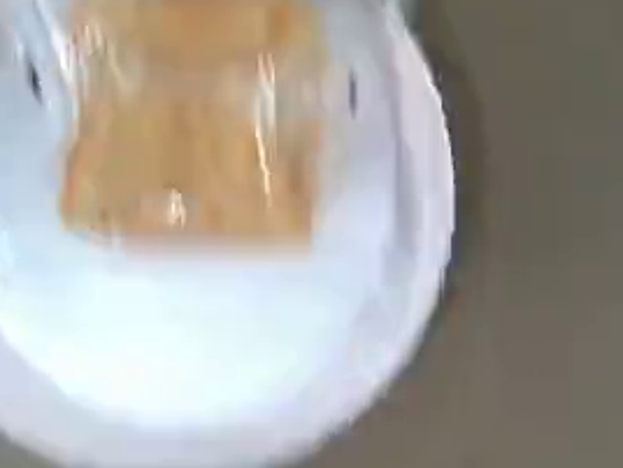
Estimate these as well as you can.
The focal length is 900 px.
### I want to know how far the spot at 559,33 is from the camera. Report lengths in cm. Answer in JSON.
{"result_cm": 29.5}

### What's the depth to the spot at 414,327 in cm? Answer in JSON.
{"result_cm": 29.0}

### What is the direct line distance between the spot at 224,359 and the spot at 414,327 in cm? Answer in JSON.
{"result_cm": 6.6}

### Where along the depth axis is the spot at 217,215, counting from the camera in cm? Answer in JSON.
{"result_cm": 29.2}

### Depth of the spot at 361,301 from the viewer in cm? Answer in JSON.
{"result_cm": 29.9}

### Quick one: depth of the spot at 507,227 in cm? Answer in JSON.
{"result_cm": 30.2}

